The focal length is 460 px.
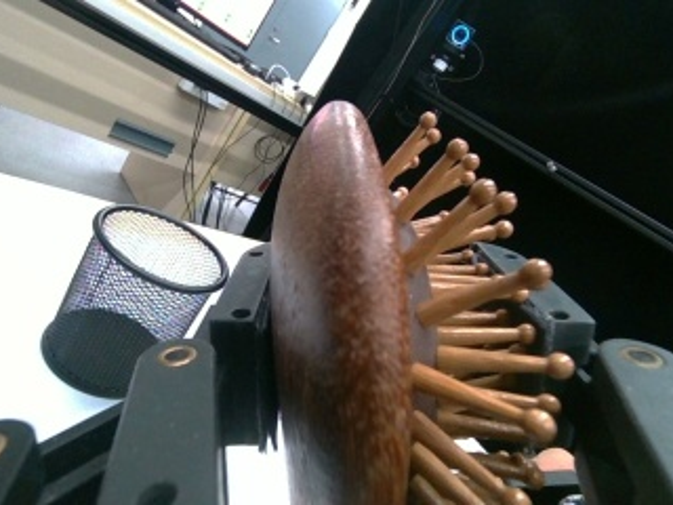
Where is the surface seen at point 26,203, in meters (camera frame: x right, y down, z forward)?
(-0.303, -0.048, 0.439)

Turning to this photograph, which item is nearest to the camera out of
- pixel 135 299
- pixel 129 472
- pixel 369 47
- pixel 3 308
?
pixel 129 472

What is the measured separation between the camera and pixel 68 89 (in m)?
1.307

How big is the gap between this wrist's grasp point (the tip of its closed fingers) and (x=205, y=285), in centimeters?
21.5

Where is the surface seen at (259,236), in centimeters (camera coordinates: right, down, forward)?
(-27.3, -5.6, 162.4)

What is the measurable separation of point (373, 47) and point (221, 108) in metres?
0.554

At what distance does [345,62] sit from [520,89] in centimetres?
53.4

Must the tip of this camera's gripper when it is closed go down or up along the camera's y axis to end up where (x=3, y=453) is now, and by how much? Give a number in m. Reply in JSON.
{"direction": "down", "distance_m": 0.017}

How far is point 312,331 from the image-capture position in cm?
6.5

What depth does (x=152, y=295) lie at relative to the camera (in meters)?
0.265

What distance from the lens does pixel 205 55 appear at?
1.454 metres

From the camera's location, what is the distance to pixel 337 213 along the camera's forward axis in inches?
2.76

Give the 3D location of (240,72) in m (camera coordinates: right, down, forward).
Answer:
(-0.328, -0.616, 1.555)

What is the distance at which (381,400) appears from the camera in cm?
6.0

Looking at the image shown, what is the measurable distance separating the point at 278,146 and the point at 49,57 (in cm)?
81.9

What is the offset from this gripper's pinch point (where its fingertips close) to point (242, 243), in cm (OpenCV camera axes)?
(-14.6, -2.1, 55.7)

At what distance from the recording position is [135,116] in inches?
57.29

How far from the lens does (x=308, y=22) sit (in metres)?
4.903

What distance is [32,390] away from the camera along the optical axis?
0.868 ft

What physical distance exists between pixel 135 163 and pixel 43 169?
37.7 centimetres

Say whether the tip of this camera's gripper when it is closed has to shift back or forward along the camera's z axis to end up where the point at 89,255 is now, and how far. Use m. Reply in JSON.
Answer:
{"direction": "forward", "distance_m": 0.156}

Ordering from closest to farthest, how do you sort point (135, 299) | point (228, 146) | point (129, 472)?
point (129, 472) → point (135, 299) → point (228, 146)

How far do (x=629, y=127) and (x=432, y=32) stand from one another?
2.144 feet

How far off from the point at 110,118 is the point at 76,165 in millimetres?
626

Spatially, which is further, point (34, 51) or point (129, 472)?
point (34, 51)

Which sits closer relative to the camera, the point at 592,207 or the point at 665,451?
the point at 665,451

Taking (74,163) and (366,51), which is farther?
(74,163)
